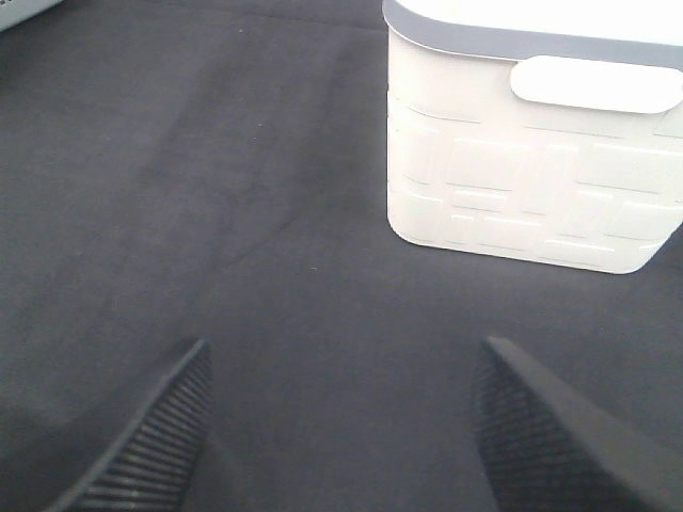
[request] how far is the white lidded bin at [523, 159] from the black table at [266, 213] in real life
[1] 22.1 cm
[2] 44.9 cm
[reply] 1
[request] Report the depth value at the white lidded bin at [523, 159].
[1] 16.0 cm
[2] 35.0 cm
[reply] 2
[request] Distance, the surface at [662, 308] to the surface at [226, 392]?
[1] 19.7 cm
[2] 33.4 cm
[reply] 2
